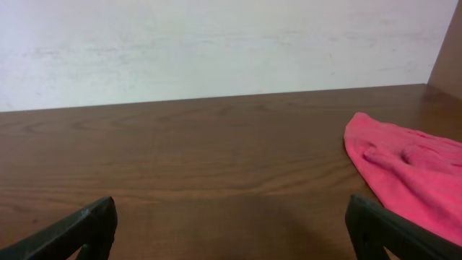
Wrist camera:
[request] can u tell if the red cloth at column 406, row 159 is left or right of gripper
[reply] right
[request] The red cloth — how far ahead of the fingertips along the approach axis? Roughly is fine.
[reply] 241 millimeters
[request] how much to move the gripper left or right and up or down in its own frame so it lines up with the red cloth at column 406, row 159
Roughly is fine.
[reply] right: 277 millimeters, then down: 124 millimeters
